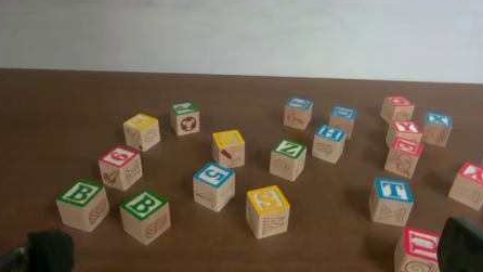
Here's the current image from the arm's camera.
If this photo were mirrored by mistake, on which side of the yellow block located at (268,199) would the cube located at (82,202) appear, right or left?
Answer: right
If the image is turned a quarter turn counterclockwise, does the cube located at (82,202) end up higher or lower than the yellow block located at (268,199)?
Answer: lower
